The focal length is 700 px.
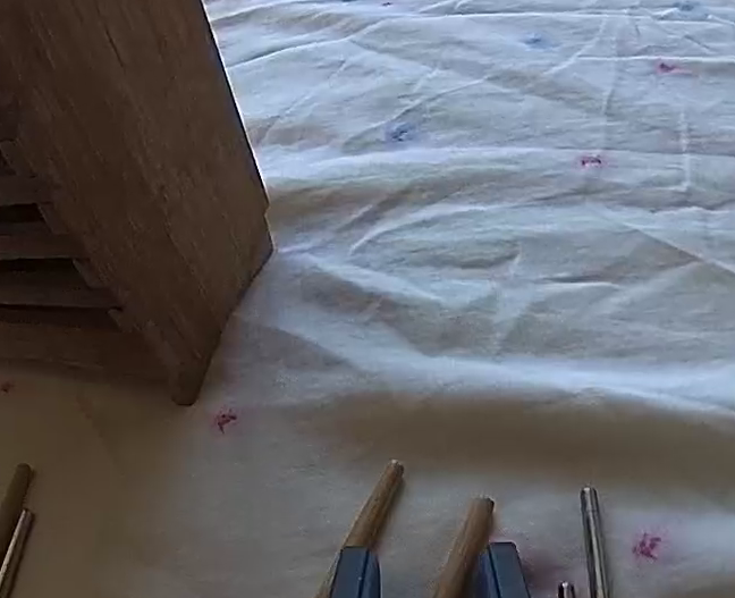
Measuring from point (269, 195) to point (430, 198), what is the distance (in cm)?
5.1

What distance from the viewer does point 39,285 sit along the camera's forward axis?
14.7 centimetres

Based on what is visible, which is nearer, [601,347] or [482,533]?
[482,533]

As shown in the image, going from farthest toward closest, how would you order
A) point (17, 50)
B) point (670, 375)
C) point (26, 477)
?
point (26, 477)
point (670, 375)
point (17, 50)

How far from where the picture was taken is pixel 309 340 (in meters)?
0.170

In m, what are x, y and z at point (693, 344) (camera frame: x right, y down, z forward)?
(0.071, 0.009, 0.142)

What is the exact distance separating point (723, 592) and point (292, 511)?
0.284 feet

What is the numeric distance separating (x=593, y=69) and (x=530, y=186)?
71mm

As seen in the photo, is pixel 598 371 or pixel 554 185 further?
pixel 554 185

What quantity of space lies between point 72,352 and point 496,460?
0.109 metres

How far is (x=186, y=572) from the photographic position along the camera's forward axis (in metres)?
0.135

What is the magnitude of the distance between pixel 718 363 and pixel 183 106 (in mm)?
131

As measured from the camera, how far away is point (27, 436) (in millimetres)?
172

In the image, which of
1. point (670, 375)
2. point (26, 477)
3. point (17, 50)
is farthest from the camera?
point (26, 477)

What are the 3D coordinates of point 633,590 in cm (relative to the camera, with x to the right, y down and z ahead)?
(4.7, 5.1, 11.0)

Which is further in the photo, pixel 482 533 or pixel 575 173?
pixel 575 173

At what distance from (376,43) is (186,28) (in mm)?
136

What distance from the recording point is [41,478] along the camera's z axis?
0.161m

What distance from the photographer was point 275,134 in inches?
9.35

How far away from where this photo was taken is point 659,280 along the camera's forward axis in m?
0.157

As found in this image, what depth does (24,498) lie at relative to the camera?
0.517 ft

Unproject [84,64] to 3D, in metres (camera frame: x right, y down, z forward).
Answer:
(-0.054, -0.046, 0.121)

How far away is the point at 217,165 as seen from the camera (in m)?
0.168
